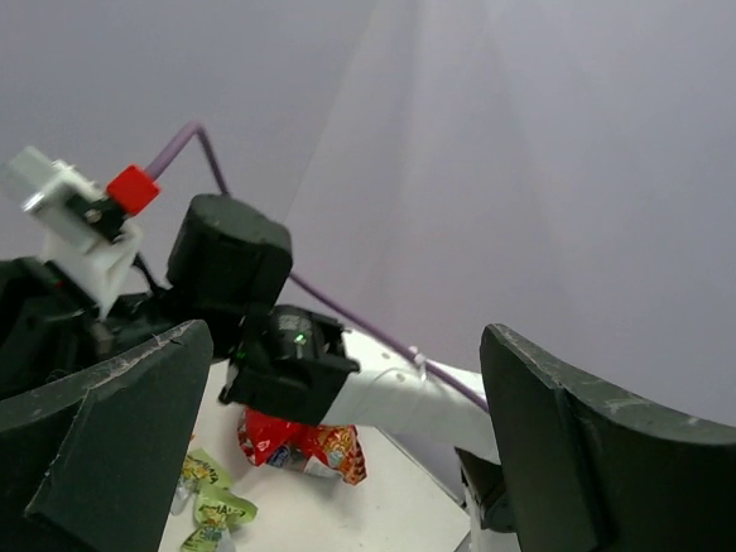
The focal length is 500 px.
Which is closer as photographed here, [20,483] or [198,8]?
[20,483]

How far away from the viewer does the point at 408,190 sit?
950 millimetres

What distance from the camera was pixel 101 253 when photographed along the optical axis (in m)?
0.24

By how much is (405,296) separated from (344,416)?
62.8 centimetres

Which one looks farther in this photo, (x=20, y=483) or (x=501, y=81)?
(x=501, y=81)

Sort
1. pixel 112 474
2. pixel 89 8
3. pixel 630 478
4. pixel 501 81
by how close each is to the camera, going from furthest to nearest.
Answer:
pixel 501 81, pixel 89 8, pixel 112 474, pixel 630 478

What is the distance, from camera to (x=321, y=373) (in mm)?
337

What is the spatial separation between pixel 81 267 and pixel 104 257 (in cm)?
1.4

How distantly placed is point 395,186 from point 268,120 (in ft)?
0.89

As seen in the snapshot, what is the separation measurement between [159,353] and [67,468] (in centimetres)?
3.9

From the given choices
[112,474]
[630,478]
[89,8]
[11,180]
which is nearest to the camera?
[630,478]

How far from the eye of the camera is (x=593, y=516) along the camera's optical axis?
0.08 metres

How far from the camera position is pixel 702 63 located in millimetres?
667

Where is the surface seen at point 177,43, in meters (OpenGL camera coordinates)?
(-0.278, 0.339, -0.714)

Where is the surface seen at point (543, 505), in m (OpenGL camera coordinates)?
(0.035, -0.046, -0.098)

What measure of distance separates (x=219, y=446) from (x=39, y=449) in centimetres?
76.5

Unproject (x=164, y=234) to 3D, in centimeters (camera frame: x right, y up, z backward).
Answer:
(-37.3, 7.7, -90.3)

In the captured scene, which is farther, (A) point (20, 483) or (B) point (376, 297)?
(B) point (376, 297)

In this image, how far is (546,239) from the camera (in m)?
0.81

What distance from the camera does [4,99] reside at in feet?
1.94

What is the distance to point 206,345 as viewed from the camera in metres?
0.15

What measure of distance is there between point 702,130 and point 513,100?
275 millimetres

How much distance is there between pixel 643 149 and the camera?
0.72m
